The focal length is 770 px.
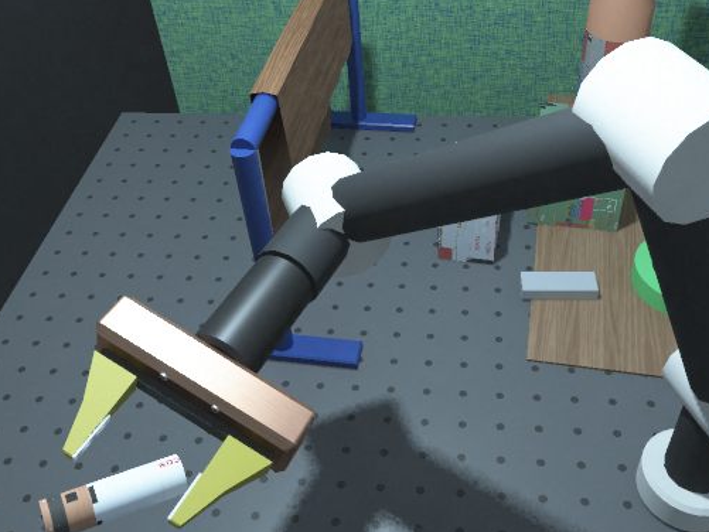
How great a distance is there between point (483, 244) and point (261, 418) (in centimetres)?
48.1

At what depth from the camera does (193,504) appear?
40.5cm

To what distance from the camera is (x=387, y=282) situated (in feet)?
2.833

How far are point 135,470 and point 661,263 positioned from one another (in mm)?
302

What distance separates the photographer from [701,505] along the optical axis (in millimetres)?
613

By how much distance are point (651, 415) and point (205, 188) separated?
604 millimetres

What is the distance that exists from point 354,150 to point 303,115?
31.1 cm

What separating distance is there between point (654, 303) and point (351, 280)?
325 millimetres

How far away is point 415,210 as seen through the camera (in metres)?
0.462

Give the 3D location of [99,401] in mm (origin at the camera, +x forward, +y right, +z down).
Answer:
(423, -138, 73)

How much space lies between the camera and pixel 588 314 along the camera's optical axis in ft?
2.639

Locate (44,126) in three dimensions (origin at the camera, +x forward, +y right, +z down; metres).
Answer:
(2.522, -1.014, -0.456)

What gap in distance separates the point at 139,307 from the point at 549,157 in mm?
243

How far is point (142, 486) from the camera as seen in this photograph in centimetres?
39.7

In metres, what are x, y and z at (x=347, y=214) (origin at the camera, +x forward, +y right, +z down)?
(0.505, -0.005, -0.034)

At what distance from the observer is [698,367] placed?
50.1cm

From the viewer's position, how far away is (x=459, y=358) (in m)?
0.779

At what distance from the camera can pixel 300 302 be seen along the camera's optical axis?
486 mm
